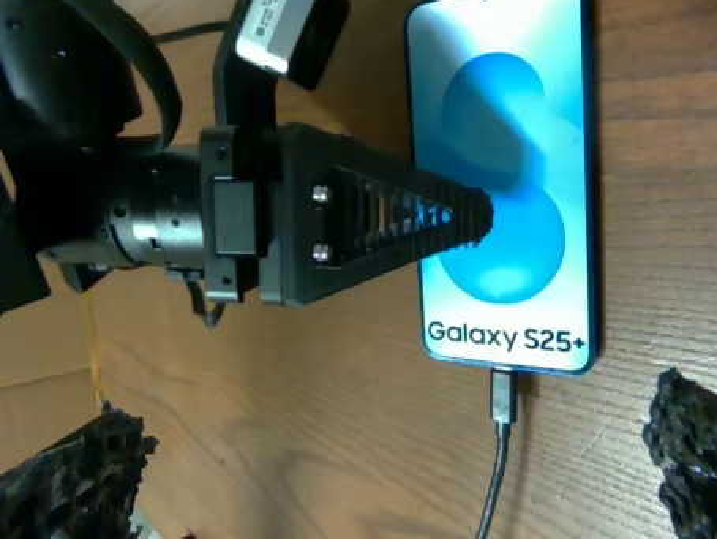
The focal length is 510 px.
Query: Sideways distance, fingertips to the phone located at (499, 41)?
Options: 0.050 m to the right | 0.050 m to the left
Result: 0.050 m to the right
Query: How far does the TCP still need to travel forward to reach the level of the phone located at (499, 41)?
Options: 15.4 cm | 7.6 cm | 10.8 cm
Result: 15.4 cm
